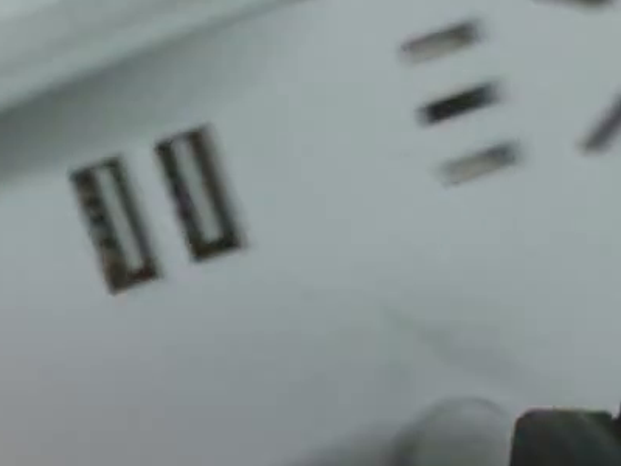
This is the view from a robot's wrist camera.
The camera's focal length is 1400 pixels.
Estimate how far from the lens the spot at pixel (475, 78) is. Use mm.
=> 140 mm, roughly.
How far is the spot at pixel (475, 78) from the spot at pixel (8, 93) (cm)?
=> Around 7.3 cm, point to point.
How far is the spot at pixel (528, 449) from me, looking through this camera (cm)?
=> Close to 11.6 cm.
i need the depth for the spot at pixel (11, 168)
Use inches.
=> Maybe 5.0 in.
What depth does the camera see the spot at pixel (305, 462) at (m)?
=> 0.140 m or so.
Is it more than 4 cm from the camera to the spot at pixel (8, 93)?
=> yes
